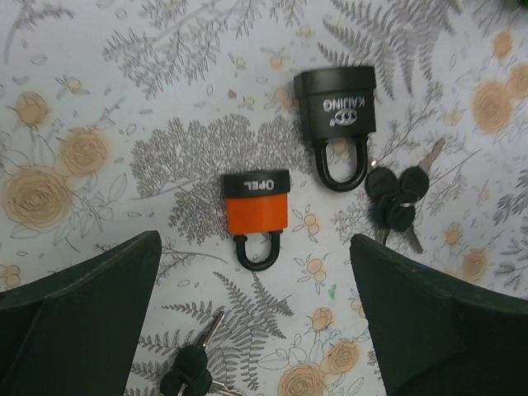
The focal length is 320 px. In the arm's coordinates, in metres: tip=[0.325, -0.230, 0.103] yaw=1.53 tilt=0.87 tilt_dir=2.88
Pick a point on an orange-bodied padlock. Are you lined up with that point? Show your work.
Orange-bodied padlock: at (256, 195)
Going straight down, the gripper lands at: (228, 224)
Error right in the picture ≈ 0.016 m
Error up in the picture ≈ 0.019 m
Picture right, in the arm's axes = (cos(yaw), sin(yaw)) = (cos(1.53), sin(1.53)) = (0.041, 0.999)
Picture up, in the arm's axes = (-sin(yaw), cos(yaw)) = (-0.999, 0.041)
Move = error right × picture right + error up × picture up = 0.016 × (0.041, 0.999) + 0.019 × (-0.999, 0.041) = (-0.018, 0.017) m
New position = tip + move = (0.325, -0.230) + (-0.018, 0.017) = (0.307, -0.213) m
Distance to move = √((-0.018)² + 0.017²) = 0.025 m
Lined up (within 0.02 m)? 0.025 ≥ 0.02, so no
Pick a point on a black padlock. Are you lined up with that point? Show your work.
Black padlock: at (334, 96)
Going straight down, the gripper lands at: (228, 224)
Error right in the picture ≈ 0.070 m
Error up in the picture ≈ 0.086 m
Picture right, in the arm's axes = (cos(yaw), sin(yaw)) = (cos(1.53), sin(1.53)) = (0.041, 0.999)
Picture up, in the arm's axes = (-sin(yaw), cos(yaw)) = (-0.999, 0.041)
Move = error right × picture right + error up × picture up = 0.070 × (0.041, 0.999) + 0.086 × (-0.999, 0.041) = (-0.083, 0.073) m
New position = tip + move = (0.325, -0.230) + (-0.083, 0.073) = (0.242, -0.157) m
Distance to move = √((-0.083)² + 0.073²) = 0.111 m
Lined up (within 0.02 m)? 0.111 ≥ 0.02, so no
